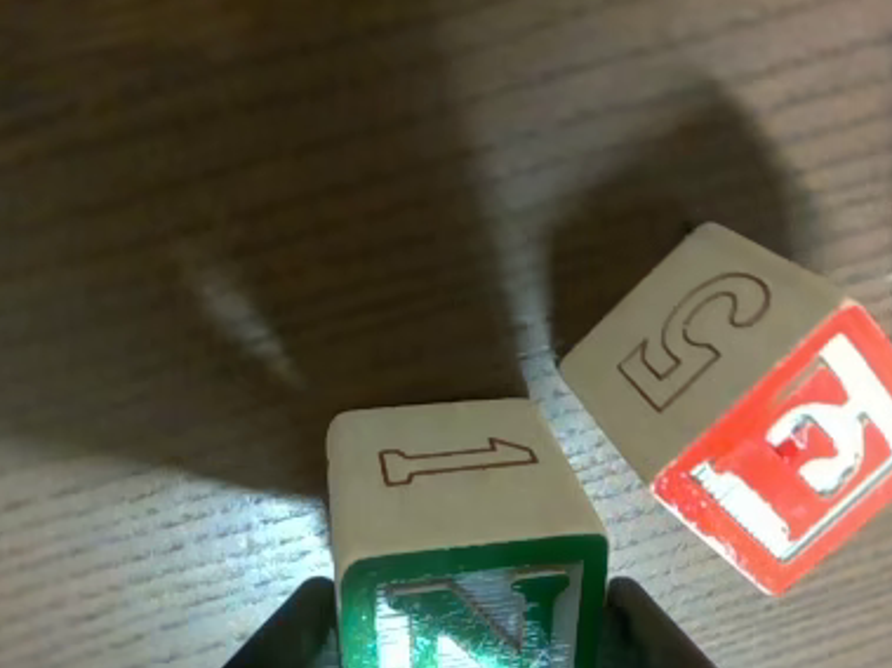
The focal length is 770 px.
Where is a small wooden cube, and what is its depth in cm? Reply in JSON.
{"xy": [747, 389], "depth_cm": 8.1}
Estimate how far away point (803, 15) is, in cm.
9.6
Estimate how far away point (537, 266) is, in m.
0.102
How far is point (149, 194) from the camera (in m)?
0.086
